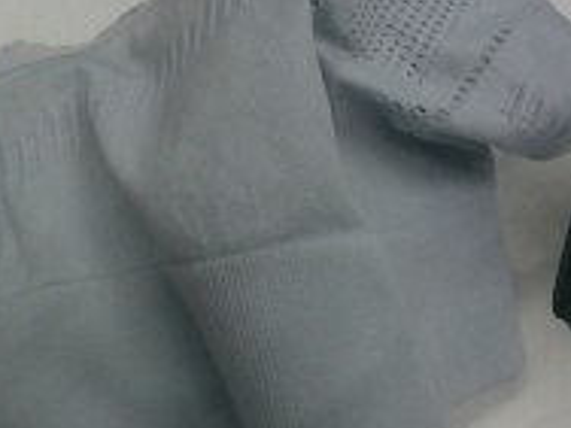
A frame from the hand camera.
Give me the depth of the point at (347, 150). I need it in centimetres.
about 21.0 cm
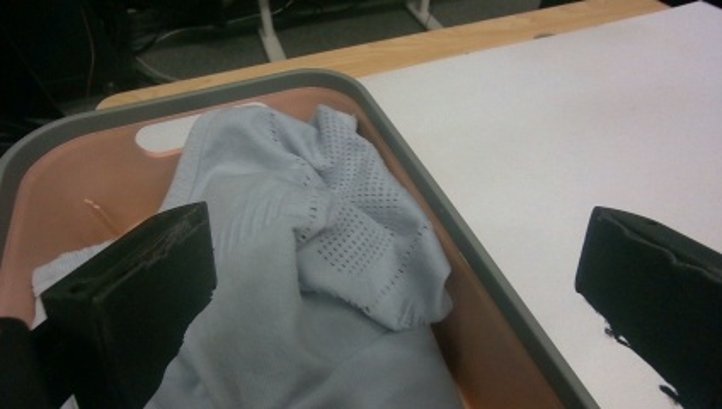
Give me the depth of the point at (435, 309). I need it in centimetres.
about 16.8 cm
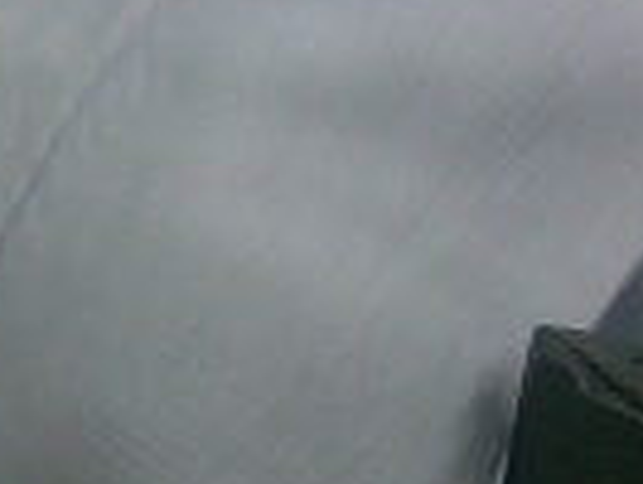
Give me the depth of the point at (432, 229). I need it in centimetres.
about 10.6 cm
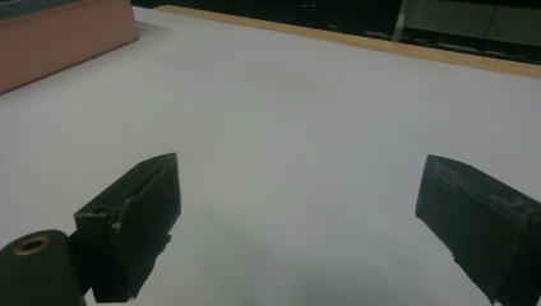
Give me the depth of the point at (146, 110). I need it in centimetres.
about 29.7 cm
